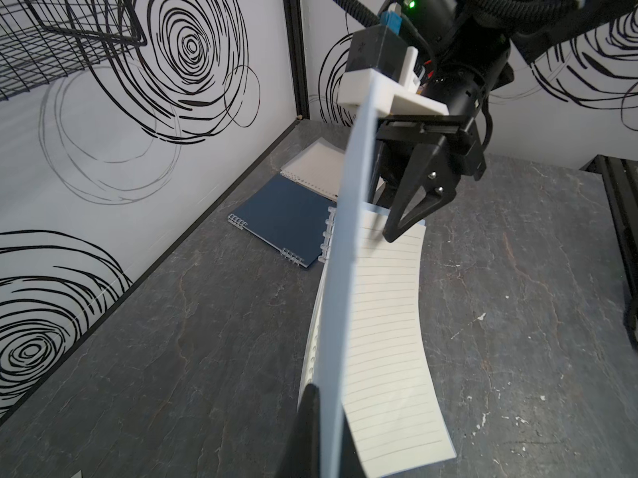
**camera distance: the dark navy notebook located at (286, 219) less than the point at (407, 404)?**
No

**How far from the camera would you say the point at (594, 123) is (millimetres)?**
549 millimetres

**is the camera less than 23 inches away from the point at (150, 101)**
Yes

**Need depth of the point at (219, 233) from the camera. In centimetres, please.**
51.8 centimetres

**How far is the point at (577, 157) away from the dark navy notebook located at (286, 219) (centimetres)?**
66.5 centimetres

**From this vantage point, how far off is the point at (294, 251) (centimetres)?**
47.4 centimetres

